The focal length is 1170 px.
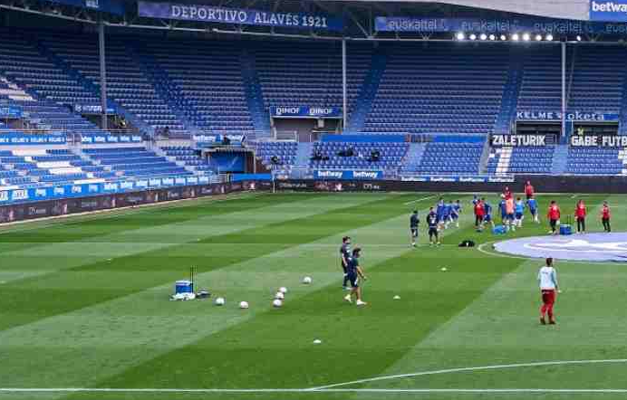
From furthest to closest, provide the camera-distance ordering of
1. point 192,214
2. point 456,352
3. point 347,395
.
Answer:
point 192,214, point 456,352, point 347,395

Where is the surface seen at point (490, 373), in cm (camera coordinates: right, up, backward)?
(284, -279, -1873)

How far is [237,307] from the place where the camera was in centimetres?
2625

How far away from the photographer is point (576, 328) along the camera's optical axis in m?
23.0

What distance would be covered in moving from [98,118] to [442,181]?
74.7 ft

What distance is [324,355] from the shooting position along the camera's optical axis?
2050 centimetres

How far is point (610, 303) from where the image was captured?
26.2 metres

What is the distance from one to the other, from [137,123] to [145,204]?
601 inches

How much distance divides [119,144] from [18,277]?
3976 centimetres

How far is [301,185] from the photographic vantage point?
7743 centimetres

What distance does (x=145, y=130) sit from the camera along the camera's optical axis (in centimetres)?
7782

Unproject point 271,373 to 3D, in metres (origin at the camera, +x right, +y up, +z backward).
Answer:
(-0.69, -2.83, -18.94)

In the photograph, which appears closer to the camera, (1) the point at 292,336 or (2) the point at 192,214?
(1) the point at 292,336

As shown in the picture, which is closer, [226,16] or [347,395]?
[347,395]

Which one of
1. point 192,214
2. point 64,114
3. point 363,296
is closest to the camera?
point 363,296

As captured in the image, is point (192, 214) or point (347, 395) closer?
point (347, 395)

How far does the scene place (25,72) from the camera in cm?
7308

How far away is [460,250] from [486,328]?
50.4 ft

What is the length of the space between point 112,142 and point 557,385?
55618 mm

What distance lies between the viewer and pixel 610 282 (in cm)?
2965

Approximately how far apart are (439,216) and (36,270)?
15.8 m

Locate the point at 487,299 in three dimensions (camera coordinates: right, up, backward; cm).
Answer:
(405, -231, -2719)

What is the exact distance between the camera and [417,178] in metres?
76.9
